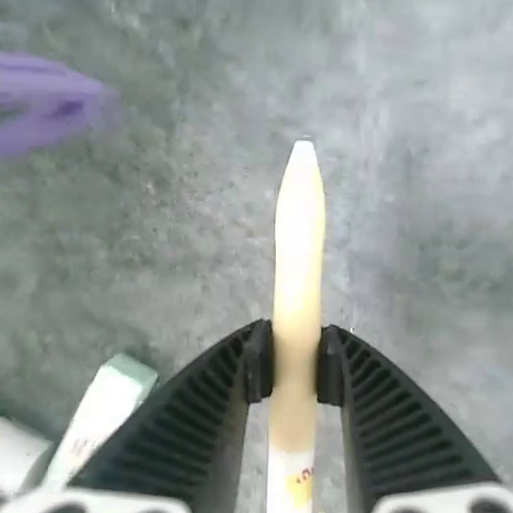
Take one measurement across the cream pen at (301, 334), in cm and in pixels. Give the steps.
Actual span ≈ 1.2 cm
Endpoints: (273, 334), (320, 335)
Span in pixels = √((320 - 273)² + (335 - 334)²) = 47 px
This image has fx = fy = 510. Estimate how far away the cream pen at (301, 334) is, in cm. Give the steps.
Distance = focal length × actual span / span in pixels = 510 × 1.2 / 47 = 13.0 cm
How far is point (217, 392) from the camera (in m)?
0.104
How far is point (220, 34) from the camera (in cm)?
16.8
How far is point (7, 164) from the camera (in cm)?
17.3
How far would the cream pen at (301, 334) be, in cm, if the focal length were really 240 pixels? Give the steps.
Distance = focal length × actual span / span in pixels = 240 × 1.2 / 47 = 6.1 cm
